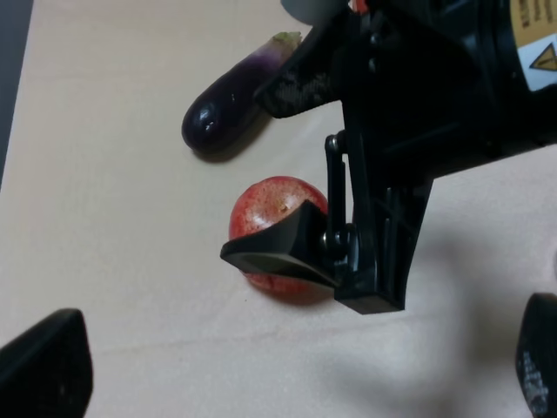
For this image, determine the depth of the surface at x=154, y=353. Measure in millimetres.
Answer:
About 361 millimeters.
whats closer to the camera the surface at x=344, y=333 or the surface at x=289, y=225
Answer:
It's the surface at x=289, y=225.
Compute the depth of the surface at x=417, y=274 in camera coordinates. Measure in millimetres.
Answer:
380 millimeters or so.
